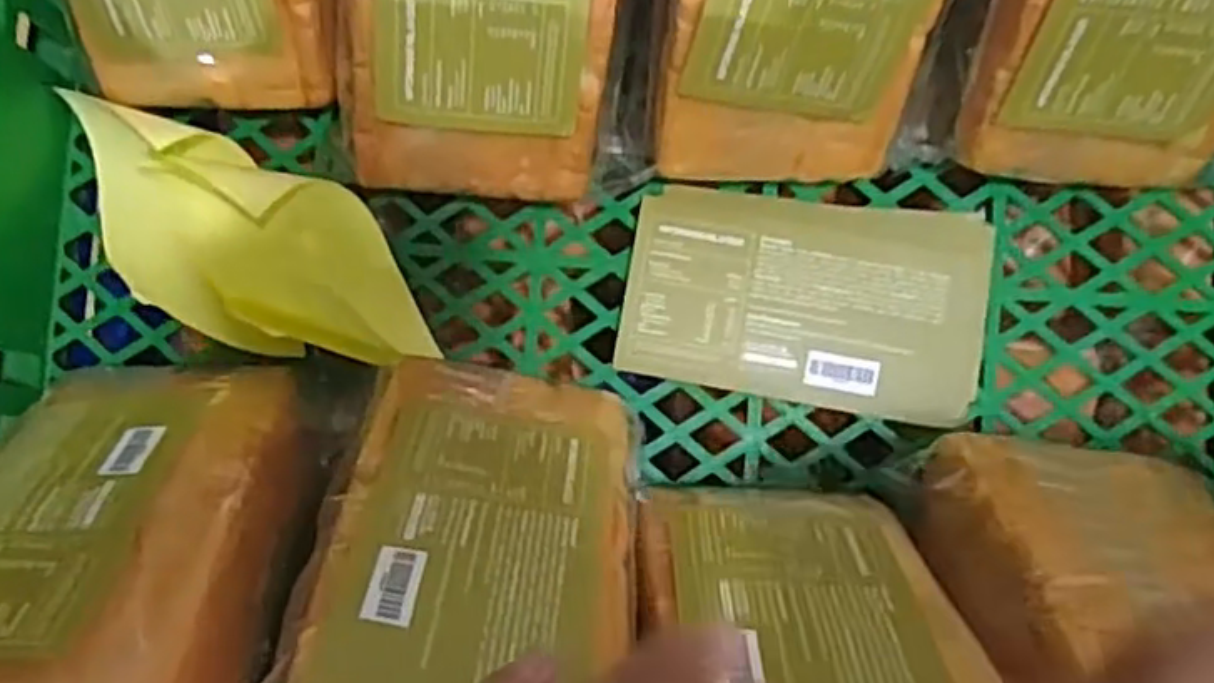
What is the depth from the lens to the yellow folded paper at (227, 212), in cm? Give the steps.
Edges: (59, 90), (438, 358)
True size across the view ~ 18.5 cm
Apparent size = sqrt((438 - 59)**2 + (358 - 90)**2) = 464 px
Focal length ~ 1050 px
Depth = focal length * true size / apparent size = 1050 * 18.5 / 464 = 41.9 cm
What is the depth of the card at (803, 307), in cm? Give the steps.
Edges: (626, 278), (986, 331)
True size across the view ~ 14.6 cm
Apparent size = sqrt((986 - 626)**2 + (331 - 278)**2) = 364 px
Depth = focal length * true size / apparent size = 1050 * 14.6 / 364 = 42.1 cm
